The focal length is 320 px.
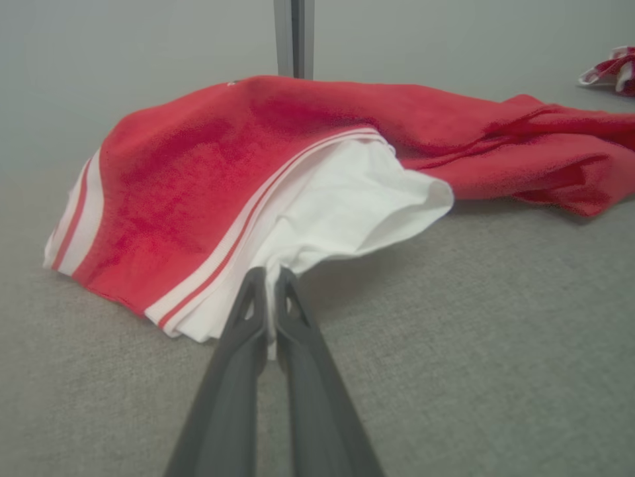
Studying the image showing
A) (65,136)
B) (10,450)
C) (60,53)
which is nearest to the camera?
(10,450)

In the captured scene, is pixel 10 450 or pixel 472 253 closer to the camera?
pixel 10 450

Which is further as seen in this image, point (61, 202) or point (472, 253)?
point (61, 202)

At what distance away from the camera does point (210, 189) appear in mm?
167

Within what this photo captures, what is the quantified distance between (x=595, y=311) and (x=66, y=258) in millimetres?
254

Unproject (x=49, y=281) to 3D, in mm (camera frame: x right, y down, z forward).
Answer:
(-148, 24, 161)

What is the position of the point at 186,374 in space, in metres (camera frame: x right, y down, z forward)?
(-0.054, 0.056, 0.126)

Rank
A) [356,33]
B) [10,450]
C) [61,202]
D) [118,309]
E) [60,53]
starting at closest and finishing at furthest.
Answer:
[10,450]
[118,309]
[61,202]
[60,53]
[356,33]

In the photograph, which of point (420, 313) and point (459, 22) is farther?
point (459, 22)

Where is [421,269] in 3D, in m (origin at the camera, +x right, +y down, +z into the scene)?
(0.051, 0.016, 0.168)

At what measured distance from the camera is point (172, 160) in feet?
0.524

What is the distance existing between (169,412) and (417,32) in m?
0.737

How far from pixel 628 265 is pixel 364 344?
0.145 metres

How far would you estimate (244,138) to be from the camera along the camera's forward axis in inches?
6.74

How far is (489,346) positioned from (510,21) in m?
0.799

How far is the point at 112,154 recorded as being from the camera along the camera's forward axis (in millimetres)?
149

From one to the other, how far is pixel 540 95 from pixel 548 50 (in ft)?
1.800

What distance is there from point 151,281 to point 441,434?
0.139 meters

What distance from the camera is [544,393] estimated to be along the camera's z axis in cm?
12.8

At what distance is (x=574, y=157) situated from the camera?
0.572 feet

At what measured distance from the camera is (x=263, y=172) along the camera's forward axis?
169 millimetres

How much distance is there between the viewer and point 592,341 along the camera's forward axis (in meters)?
0.144

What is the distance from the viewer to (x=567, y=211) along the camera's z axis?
7.95 inches
